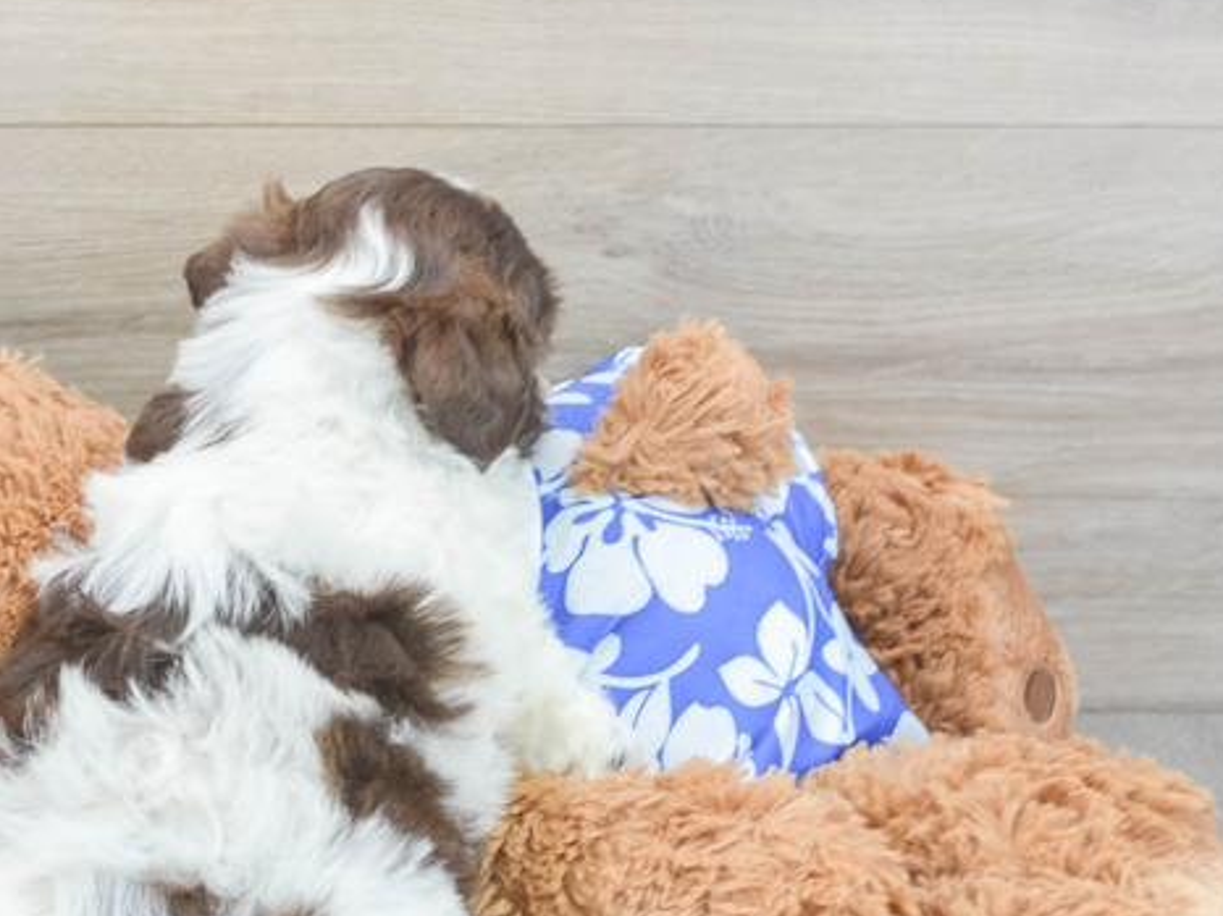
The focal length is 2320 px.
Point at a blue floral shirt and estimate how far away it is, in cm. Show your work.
Position in the image: (707, 610)
Endpoints: (539, 447), (854, 746)
Size in the image = sqrt((854 - 539)^2 + (746 - 447)^2) = 434 px
True size: about 11.1 cm
Depth = focal length * true size / size in the image = 2320 * 11.1 / 434 = 59.3 cm
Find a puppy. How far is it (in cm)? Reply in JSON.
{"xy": [261, 775], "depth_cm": 51.0}
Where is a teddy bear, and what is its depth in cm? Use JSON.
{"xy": [583, 877], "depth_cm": 55.3}
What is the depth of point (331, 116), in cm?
65.4
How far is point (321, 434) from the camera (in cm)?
53.7
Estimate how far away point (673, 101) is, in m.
0.652
